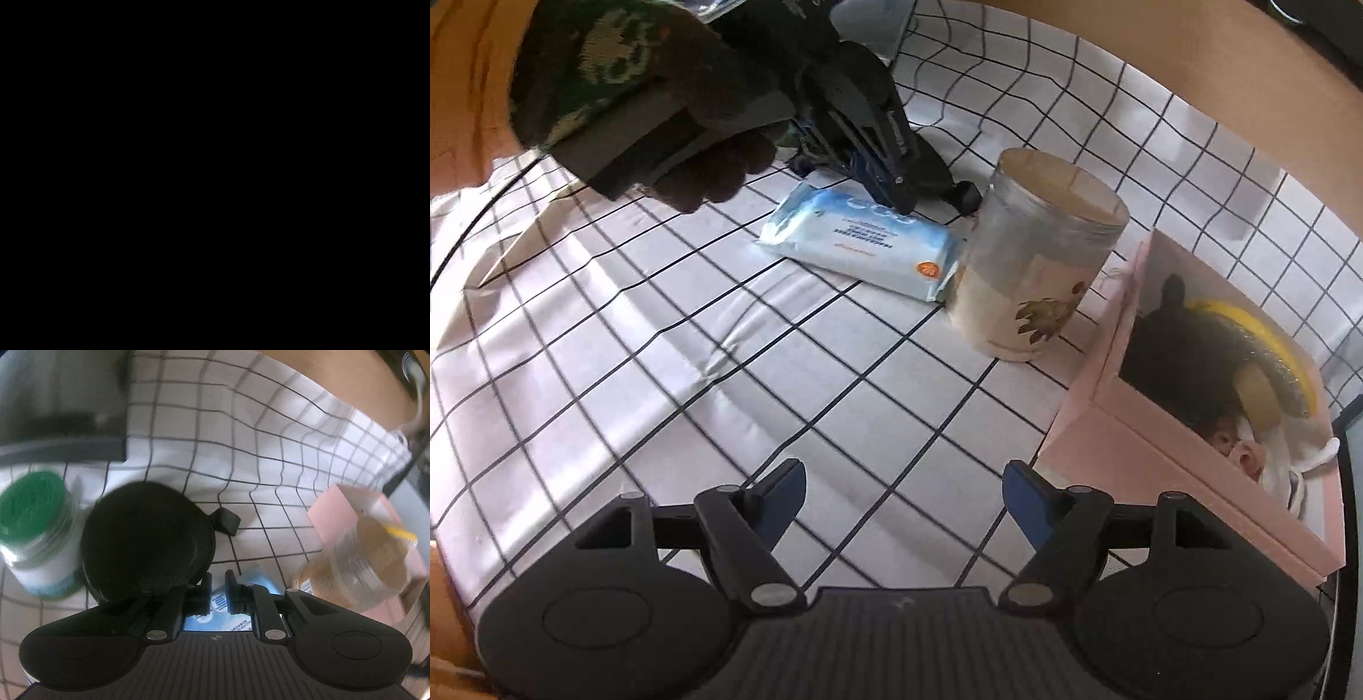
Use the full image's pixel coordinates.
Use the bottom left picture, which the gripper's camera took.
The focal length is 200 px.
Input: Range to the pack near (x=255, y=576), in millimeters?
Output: 184 millimeters
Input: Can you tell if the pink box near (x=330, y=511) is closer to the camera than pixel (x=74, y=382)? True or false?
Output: false
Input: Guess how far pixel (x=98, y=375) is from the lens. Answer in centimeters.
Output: 8.0 centimeters
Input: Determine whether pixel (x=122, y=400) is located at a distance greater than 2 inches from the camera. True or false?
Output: true
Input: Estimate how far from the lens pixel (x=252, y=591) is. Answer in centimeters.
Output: 10.2 centimeters
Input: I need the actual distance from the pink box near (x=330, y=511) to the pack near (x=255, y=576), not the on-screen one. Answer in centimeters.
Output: 14.5 centimeters
